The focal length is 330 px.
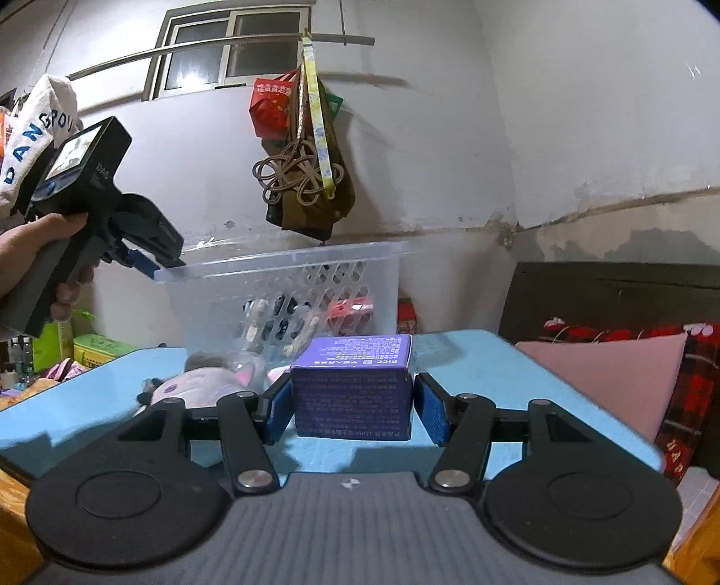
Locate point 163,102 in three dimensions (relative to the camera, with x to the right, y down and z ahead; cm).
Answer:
(-80.1, -82.1, 103.6)

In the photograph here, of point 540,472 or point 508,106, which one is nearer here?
point 540,472

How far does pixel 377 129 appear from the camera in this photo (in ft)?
3.933

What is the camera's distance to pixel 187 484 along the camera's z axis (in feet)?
0.160

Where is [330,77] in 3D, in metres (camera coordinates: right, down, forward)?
(-0.107, -0.919, 1.153)

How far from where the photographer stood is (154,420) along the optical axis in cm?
7.6

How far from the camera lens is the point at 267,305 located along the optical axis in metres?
0.317

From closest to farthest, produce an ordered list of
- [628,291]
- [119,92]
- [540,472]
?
[540,472] → [628,291] → [119,92]

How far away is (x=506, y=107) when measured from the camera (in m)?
1.233

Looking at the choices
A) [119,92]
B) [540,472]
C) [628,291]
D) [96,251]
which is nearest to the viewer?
[540,472]

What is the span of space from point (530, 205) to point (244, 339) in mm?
1291

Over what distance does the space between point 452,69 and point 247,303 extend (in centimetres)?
150.5

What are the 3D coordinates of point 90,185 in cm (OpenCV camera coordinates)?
(-19.1, -8.3, 17.3)

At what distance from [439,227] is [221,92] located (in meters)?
1.049

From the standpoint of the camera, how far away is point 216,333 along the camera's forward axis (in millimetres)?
327

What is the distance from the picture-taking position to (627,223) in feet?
2.404

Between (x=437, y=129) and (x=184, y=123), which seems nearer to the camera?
(x=184, y=123)

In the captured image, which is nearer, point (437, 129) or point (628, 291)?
point (628, 291)

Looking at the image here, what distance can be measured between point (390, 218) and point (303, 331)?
38.90 inches

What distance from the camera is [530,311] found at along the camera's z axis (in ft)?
3.714

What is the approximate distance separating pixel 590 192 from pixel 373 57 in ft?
3.386

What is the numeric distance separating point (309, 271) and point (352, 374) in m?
0.200

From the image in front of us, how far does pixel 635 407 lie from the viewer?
452mm
